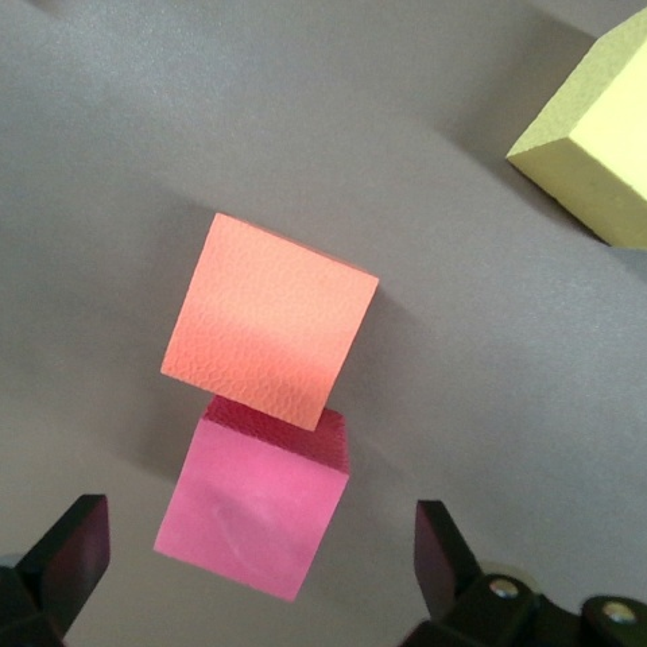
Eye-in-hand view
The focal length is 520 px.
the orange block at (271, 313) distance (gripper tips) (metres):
0.070
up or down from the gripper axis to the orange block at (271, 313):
up
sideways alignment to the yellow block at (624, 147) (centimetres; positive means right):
+11.7
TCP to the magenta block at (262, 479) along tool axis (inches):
1.2
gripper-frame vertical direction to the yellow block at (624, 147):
up
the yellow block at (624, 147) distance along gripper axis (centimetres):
1.4
